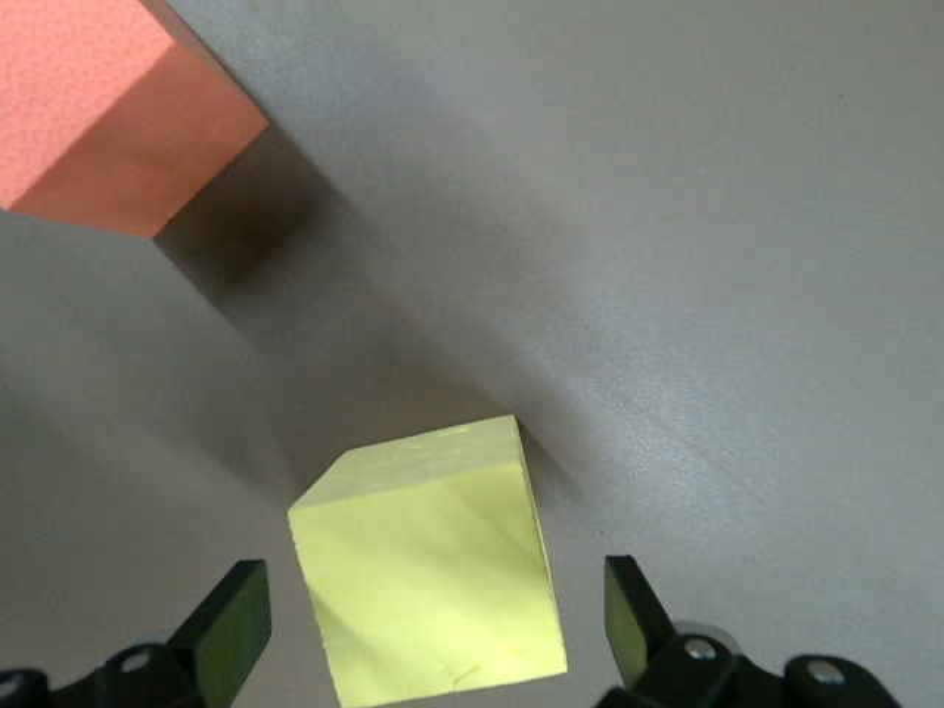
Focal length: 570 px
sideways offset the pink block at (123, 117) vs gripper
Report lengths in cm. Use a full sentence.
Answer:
Taken left-right from the claw, the pink block at (123, 117) is located 7.7 centimetres to the left.
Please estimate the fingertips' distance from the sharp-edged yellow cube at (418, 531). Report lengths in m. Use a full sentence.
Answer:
The straight-line distance between the gripper tips and the sharp-edged yellow cube at (418, 531) is 0.022 metres.
